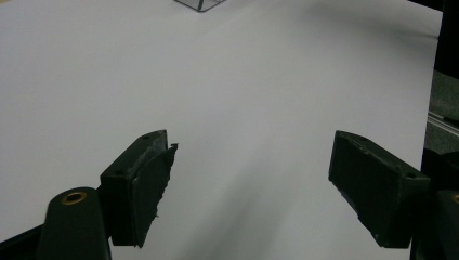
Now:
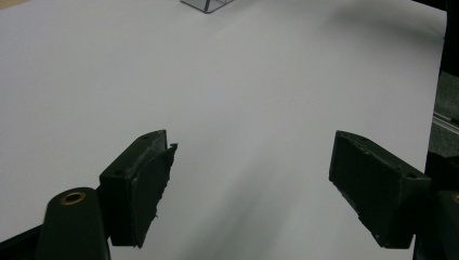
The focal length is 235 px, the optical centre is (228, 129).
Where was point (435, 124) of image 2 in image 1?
[429, 122]
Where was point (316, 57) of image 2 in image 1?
[312, 57]
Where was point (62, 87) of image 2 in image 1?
[51, 88]
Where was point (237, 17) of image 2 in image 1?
[232, 17]
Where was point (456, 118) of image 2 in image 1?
[448, 116]
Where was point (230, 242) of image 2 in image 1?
[225, 246]
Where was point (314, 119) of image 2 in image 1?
[310, 120]
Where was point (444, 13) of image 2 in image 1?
[440, 13]
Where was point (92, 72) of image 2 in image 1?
[83, 72]
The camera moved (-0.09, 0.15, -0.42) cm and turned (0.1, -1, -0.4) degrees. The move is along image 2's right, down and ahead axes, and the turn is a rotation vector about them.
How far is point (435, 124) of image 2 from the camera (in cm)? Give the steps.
Same point in image 1: (429, 122)
Lens distortion: small
Without the rotation = (429, 122) rotated by (-0.1, 1, 0.4) degrees = (436, 124)
Shift in x = 436 - 435 = 1 px, too small to triangulate
Estimated depth ≈ 123.5 cm
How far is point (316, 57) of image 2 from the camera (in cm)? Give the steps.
Same point in image 1: (312, 57)
Lens distortion: small
Without the rotation = (312, 57) rotated by (-0.1, 1, 0.4) degrees = (317, 58)
Shift in x = 317 - 316 = 1 px, too small to triangulate
Estimated depth ≈ 29.9 cm
